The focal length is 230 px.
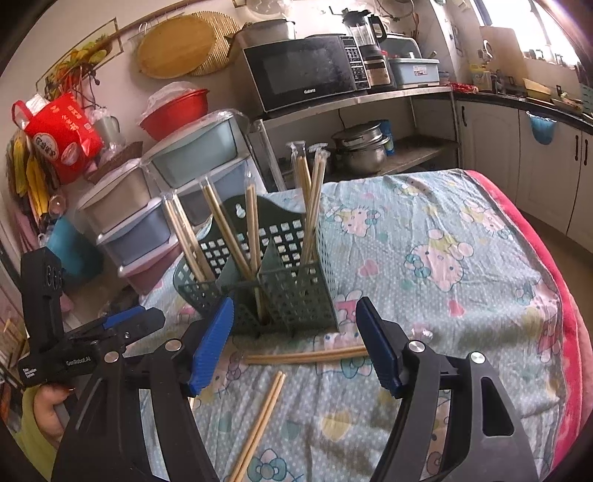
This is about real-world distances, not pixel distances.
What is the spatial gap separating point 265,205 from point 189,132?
1.798ft

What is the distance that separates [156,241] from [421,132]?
1.70 meters

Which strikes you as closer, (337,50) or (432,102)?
(337,50)

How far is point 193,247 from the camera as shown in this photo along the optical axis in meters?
0.28

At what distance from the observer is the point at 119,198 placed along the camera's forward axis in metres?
0.62

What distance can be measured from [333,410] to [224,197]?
0.72 metres

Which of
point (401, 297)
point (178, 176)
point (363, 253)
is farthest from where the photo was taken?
point (178, 176)

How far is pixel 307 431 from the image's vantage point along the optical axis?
163 millimetres

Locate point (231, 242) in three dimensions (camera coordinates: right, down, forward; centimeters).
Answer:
(-7.5, -0.2, 26.3)

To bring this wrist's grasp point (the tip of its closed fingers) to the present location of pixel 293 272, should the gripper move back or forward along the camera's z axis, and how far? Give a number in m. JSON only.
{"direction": "forward", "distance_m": 0.080}

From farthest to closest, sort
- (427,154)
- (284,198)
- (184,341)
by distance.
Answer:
(427,154) > (284,198) > (184,341)

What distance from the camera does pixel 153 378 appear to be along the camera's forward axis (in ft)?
0.18

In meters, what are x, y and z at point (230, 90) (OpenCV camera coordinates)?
(-0.300, -0.718, 0.860)

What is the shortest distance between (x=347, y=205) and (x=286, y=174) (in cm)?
59.4

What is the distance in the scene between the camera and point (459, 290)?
226mm

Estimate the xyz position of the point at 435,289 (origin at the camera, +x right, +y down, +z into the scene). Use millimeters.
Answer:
(178, 58, 244)

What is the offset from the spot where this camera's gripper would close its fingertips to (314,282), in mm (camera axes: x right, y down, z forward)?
(17, 0, 84)

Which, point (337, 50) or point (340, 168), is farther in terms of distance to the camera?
point (340, 168)

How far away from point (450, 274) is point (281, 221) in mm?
234

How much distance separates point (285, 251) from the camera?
281mm

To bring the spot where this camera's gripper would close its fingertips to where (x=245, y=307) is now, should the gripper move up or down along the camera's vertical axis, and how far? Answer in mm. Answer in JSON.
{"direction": "down", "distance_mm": 37}

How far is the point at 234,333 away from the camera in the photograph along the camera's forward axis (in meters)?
0.29

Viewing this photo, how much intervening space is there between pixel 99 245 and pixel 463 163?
6.385ft

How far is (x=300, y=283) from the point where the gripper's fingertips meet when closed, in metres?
0.09

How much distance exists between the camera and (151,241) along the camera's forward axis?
2.446ft

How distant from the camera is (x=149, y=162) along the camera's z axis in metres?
0.62

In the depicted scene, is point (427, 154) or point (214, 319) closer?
point (214, 319)
